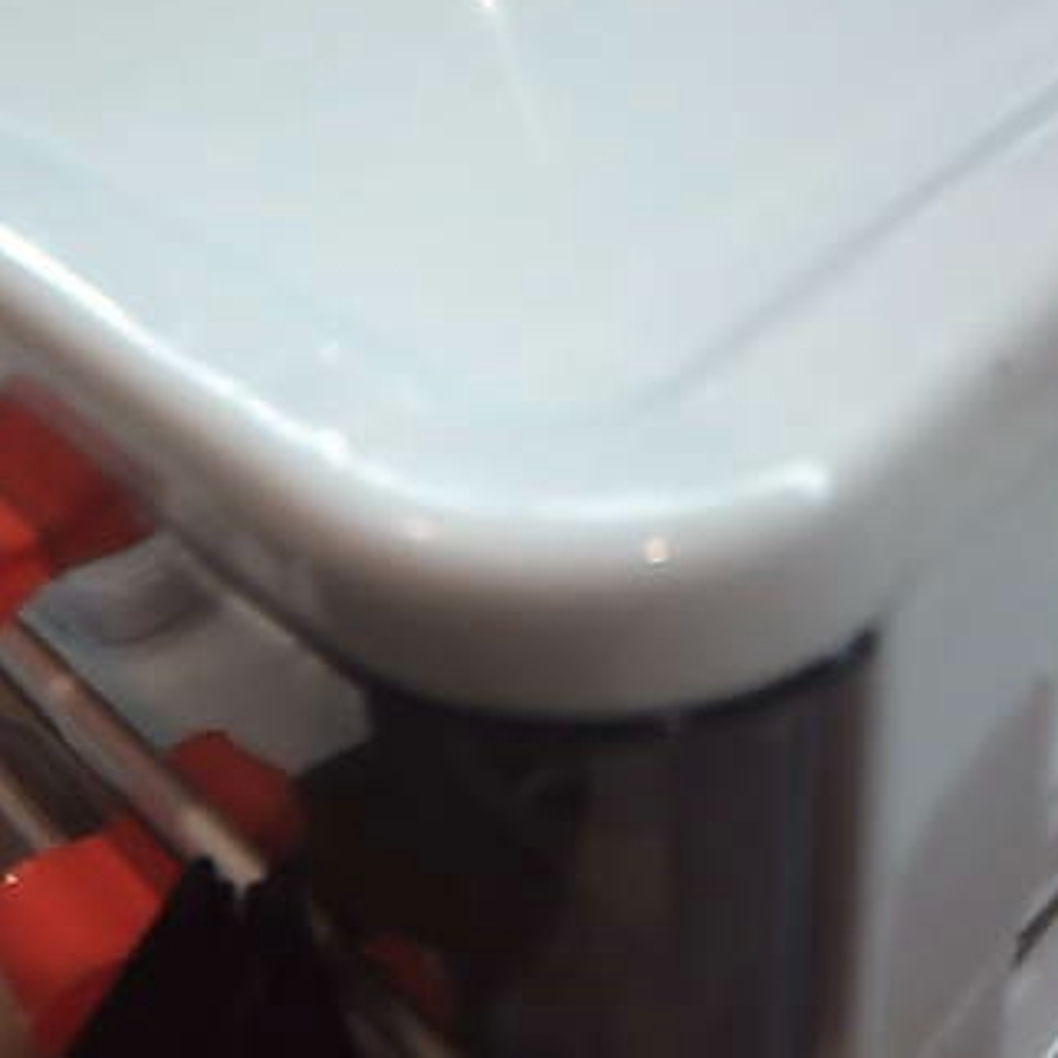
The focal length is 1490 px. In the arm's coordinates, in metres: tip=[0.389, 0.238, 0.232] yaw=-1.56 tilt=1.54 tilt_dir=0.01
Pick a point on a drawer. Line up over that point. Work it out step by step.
Drawer: pixel (563, 188)
Where the gripper would land: (244, 924)
Gap right in the picture: about 0.023 m
Gap up in the picture: about 0.018 m
Picture right, in the arm's axes = (cos(yaw), sin(yaw)) = (cos(-1.56), sin(-1.56)) = (0.011, -1.000)
Picture up, in the arm's axes = (-sin(yaw), cos(yaw)) = (1.000, 0.011)
Move = gap right * picture right + gap up * picture up = 0.023 * (0.011, -1.000) + 0.018 * (1.000, 0.011) = (0.018, -0.023) m
New position = tip + move = (0.389, 0.238) + (0.018, -0.023) = (0.407, 0.215) m
Length of the move = sqrt(0.018^2 + (-0.023)^2) = 0.029 m
Lined up to begin with (within 0.02 m)? 0.029 >= 0.02, so no
